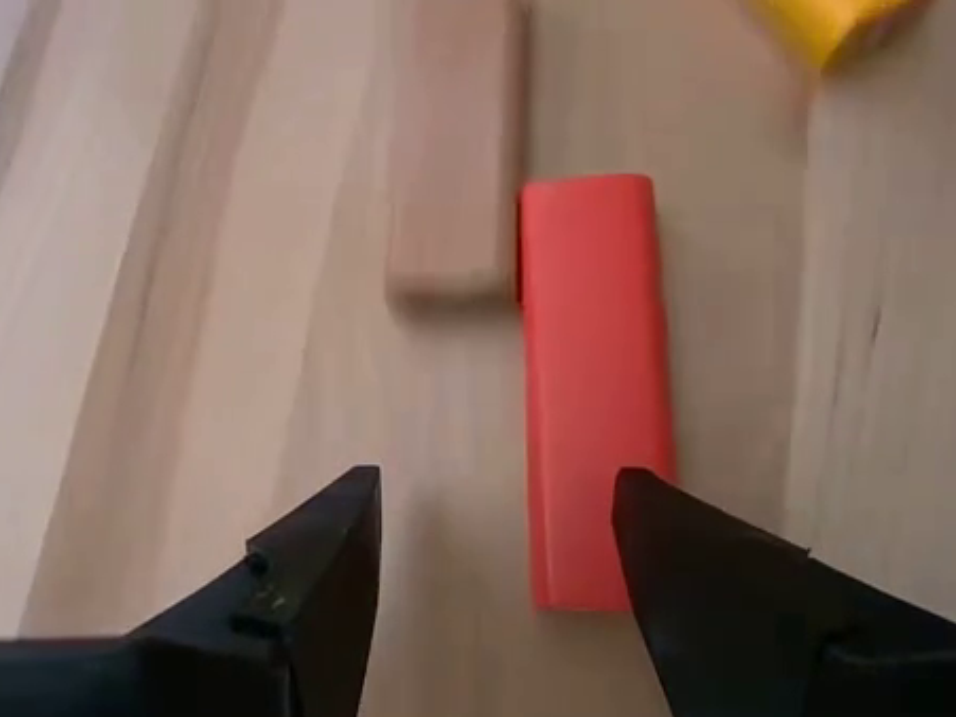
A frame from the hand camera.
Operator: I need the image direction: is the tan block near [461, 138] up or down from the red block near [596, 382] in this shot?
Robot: up
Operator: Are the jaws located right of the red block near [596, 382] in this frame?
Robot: nope
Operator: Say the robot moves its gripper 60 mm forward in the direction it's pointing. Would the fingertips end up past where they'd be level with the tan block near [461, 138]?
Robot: yep
